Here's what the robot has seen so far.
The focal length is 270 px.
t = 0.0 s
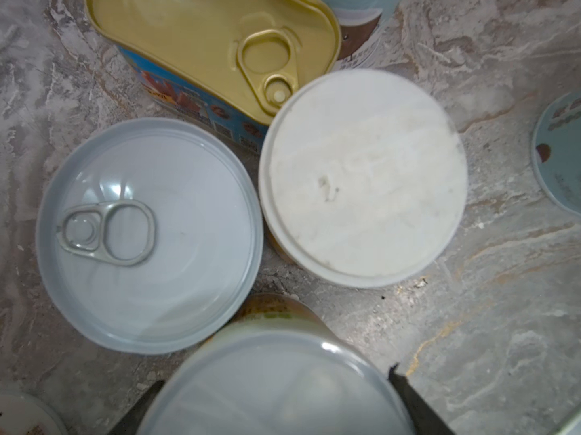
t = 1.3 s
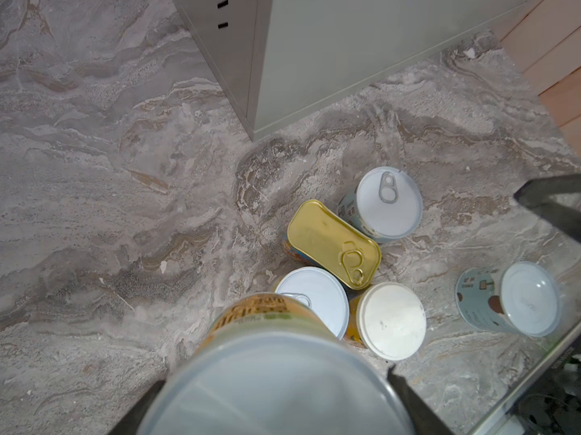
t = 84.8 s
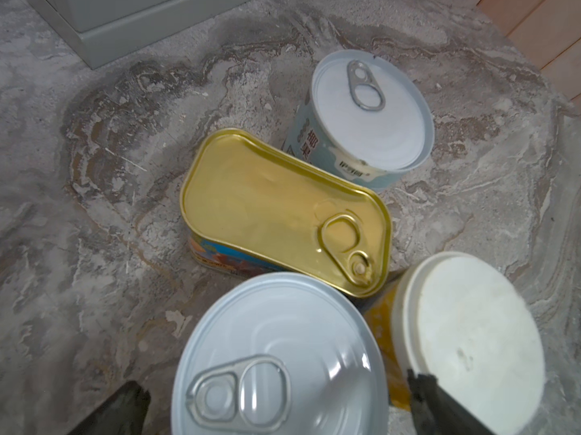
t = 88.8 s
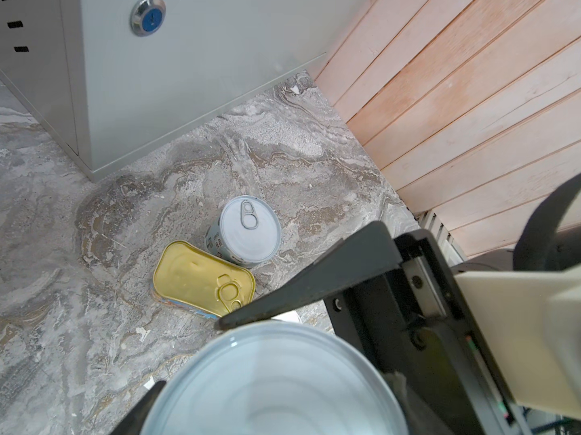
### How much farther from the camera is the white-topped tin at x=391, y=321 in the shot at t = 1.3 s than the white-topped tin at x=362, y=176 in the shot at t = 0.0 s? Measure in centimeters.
16.5 cm

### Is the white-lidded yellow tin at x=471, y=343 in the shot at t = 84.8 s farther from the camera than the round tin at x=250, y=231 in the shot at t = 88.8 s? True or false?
False

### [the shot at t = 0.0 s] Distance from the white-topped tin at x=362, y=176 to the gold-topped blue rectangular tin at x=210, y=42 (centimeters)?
8.4 cm

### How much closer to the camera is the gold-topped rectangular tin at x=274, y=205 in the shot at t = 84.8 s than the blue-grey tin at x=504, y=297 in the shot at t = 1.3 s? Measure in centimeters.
16.2 cm

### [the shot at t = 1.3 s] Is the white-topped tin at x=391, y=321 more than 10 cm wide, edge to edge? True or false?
False

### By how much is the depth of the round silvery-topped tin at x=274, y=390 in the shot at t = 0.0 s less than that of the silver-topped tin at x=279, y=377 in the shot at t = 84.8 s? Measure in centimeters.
2.4 cm

